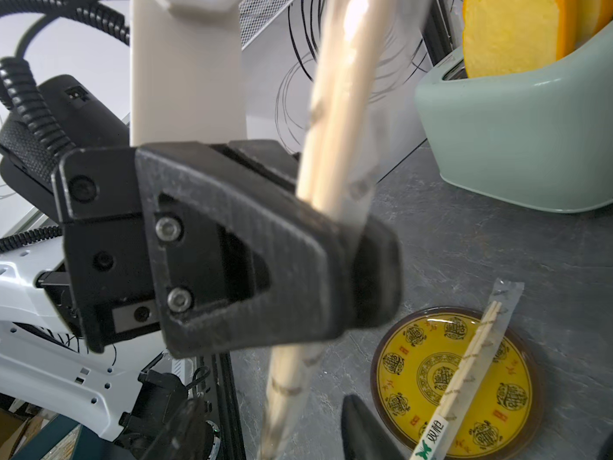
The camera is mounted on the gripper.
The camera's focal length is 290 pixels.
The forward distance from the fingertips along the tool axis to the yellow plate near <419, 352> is 0.186 meters.
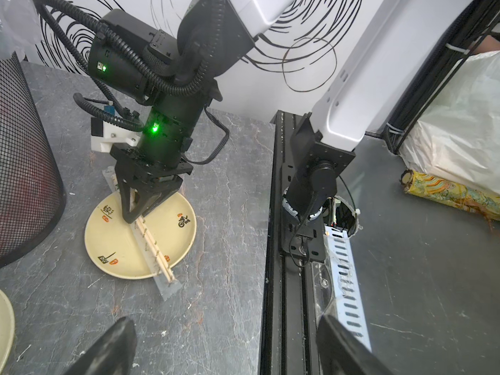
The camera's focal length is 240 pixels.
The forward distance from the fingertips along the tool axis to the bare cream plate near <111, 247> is 0.200 meters.
